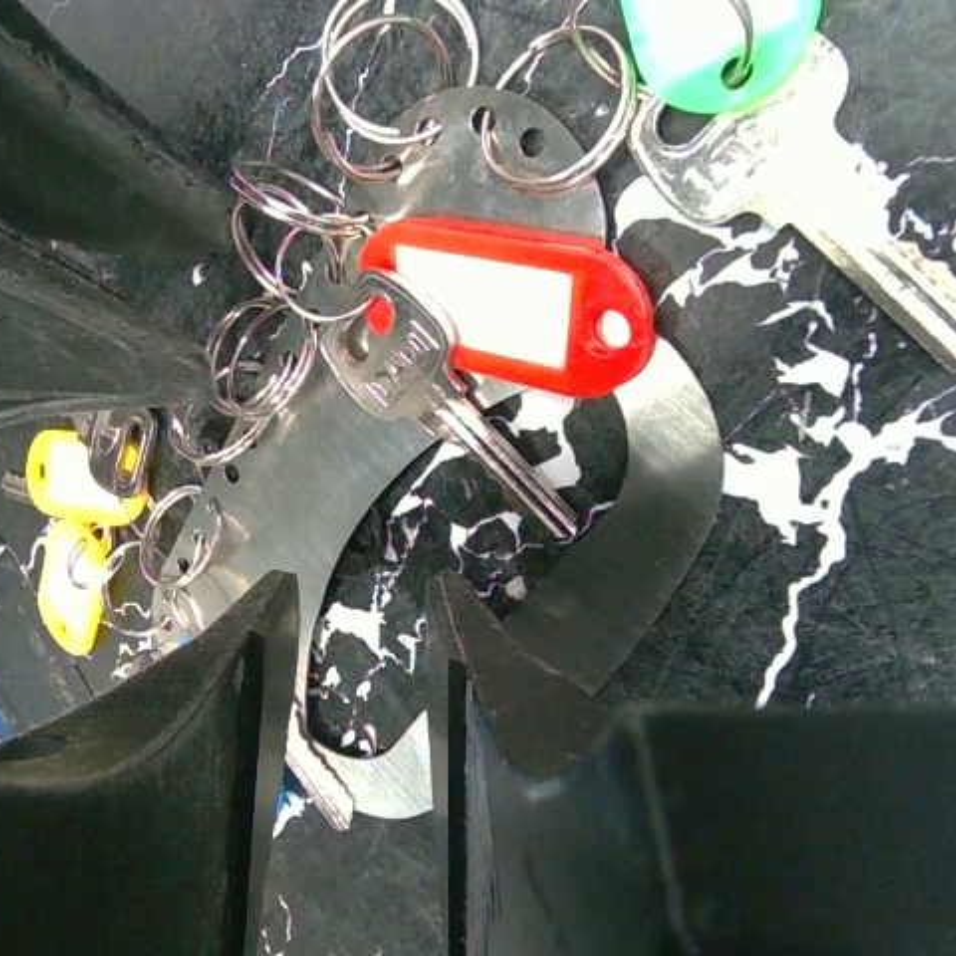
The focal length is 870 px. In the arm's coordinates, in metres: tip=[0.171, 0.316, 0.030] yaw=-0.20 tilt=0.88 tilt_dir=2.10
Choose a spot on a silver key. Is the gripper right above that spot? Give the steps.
Silver key: at (767, 164)
Going straight down, the gripper lands at: (411, 563)
Offset right in the image ≈ 0.058 m
Offset up in the image ≈ 0.066 m
Image right, in the arm's axes = (cos(yaw), sin(yaw)) = (cos(-0.20), sin(-0.20)) = (0.980, -0.199)
Image up, in the arm's axes = (-sin(yaw), cos(yaw)) = (0.199, 0.980)
Move = offset right × image right + offset up × image up = 0.058 × (0.980, -0.199) + 0.066 × (0.199, 0.980) = (0.070, 0.053) m
New position = tip + move = (0.171, 0.316) + (0.070, 0.053) = (0.241, 0.369) m
Length of the move = √(0.070² + 0.053²) = 0.088 m
Lined up (within 0.02 m)? 0.088 ≥ 0.02, so no
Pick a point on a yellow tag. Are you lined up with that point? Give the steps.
Yellow tag: at (68, 496)
Going straight down, the gripper lands at: (411, 563)
Offset right in the image ≈ -0.101 m
Offset up in the image ≈ -0.002 m
Image right, in the arm's axes = (cos(yaw), sin(yaw)) = (cos(-0.20), sin(-0.20)) = (0.980, -0.199)
Image up, in the arm's axes = (-sin(yaw), cos(yaw)) = (0.199, 0.980)
Move = offset right × image right + offset up × image up = -0.101 × (0.980, -0.199) + (-0.002) × (0.199, 0.980) = (-0.099, 0.018) m
New position = tip + move = (0.171, 0.316) + (-0.099, 0.018) = (0.072, 0.334) m
Length of the move = √((-0.099)² + 0.018²) = 0.101 m
Lined up (within 0.02 m)? 0.101 ≥ 0.02, so no
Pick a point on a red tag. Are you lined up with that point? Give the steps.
Red tag: at (538, 289)
Going straight down, the gripper lands at: (411, 563)
Offset right in the image ≈ 0.029 m
Offset up in the image ≈ 0.051 m
Image right, in the arm's axes = (cos(yaw), sin(yaw)) = (cos(-0.20), sin(-0.20)) = (0.980, -0.199)
Image up, in the arm's axes = (-sin(yaw), cos(yaw)) = (0.199, 0.980)
Move = offset right × image right + offset up × image up = 0.029 × (0.980, -0.199) + 0.051 × (0.199, 0.980) = (0.039, 0.044) m
New position = tip + move = (0.171, 0.316) + (0.039, 0.044) = (0.210, 0.360) m
Length of the move = √(0.039² + 0.044²) = 0.059 m
Lined up (within 0.02 m)? 0.059 ≥ 0.02, so no
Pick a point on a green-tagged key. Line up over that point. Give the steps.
Green-tagged key: at (702, 44)
Going straight down, the gripper lands at: (411, 563)
Offset right in the image ≈ 0.050 m
Offset up in the image ≈ 0.081 m
Image right, in the arm's axes = (cos(yaw), sin(yaw)) = (cos(-0.20), sin(-0.20)) = (0.980, -0.199)
Image up, in the arm's axes = (-sin(yaw), cos(yaw)) = (0.199, 0.980)
Move = offset right × image right + offset up × image up = 0.050 × (0.980, -0.199) + 0.081 × (0.199, 0.980) = (0.065, 0.069) m
New position = tip + move = (0.171, 0.316) + (0.065, 0.069) = (0.236, 0.385) m
Length of the move = √(0.065² + 0.069²) = 0.095 m
Lined up to begin with (within 0.02 m)? 0.095 ≥ 0.02, so no
